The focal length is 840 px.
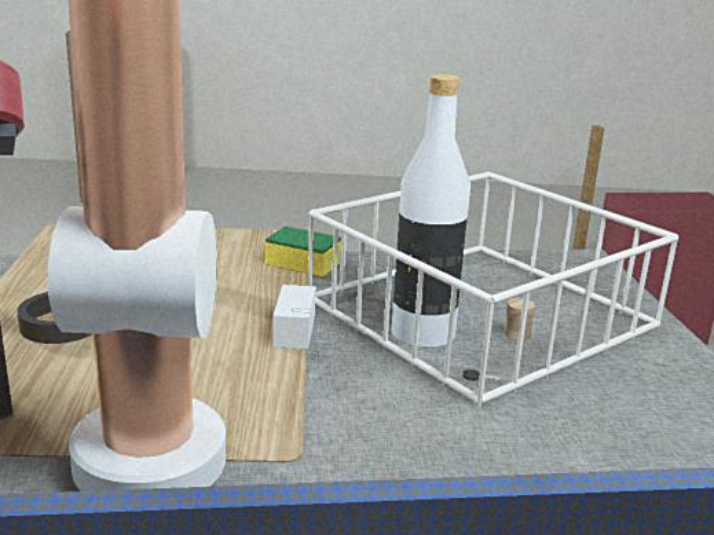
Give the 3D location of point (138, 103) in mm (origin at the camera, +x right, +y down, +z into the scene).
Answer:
(-155, -116, 586)

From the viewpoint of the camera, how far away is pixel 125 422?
679mm

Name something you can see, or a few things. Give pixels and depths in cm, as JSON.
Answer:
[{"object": "bottle", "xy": [432, 222], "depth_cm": 90.9}, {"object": "cylinder", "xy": [513, 319], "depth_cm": 98.5}, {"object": "sponge", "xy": [295, 250], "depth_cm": 113.8}, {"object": "box", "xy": [295, 317], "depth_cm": 93.3}]

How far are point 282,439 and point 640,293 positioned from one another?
465 mm

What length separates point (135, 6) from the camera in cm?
56.3

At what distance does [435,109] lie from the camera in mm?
887

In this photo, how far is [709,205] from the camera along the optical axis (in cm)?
276.1

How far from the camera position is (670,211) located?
2.697 m

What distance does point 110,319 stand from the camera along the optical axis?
63.1cm

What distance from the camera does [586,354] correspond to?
953 mm

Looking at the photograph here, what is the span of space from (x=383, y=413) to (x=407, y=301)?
0.527 ft

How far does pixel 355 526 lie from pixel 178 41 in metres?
0.358

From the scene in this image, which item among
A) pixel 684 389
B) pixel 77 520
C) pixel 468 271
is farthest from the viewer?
pixel 468 271

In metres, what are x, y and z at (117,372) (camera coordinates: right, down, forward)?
(-0.191, 0.083, 0.661)

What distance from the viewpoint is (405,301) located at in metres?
0.957

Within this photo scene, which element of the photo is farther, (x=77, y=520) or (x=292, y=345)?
(x=292, y=345)

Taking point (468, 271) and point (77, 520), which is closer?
point (77, 520)

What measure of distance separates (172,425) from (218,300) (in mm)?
375
